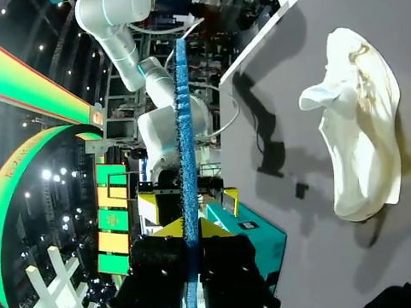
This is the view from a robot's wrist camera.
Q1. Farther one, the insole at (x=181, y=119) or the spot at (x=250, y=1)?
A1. The spot at (x=250, y=1)

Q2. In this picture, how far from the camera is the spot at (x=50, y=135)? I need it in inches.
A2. Approximately 138.7in

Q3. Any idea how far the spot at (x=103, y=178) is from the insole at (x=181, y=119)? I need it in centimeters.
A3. Approximately 673.0cm

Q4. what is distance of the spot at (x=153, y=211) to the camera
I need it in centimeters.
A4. Approximately 17.6cm

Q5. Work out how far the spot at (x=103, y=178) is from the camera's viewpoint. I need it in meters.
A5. Approximately 5.695m

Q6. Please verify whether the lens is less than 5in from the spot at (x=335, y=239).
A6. No

